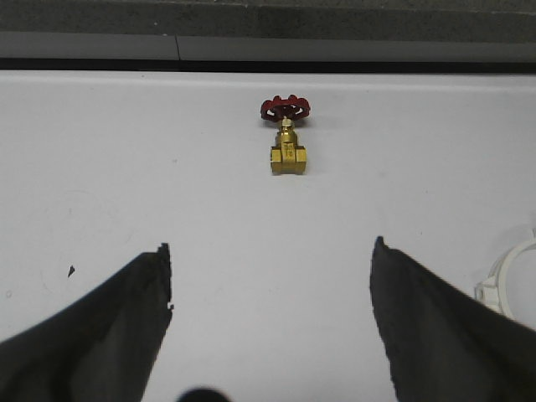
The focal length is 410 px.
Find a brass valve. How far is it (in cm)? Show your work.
Pixel: (287, 155)
Edges: (285, 100), (285, 172)
Size in the image = 172 − 100 = 72 px
Physical size ≈ 7.4 cm
Distance from the camera = focal length × physical size / size in the image = 410 × 7.4 / 72 = 42.1 cm
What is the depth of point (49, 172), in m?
0.41
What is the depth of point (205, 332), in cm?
34.6
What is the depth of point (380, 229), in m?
0.40
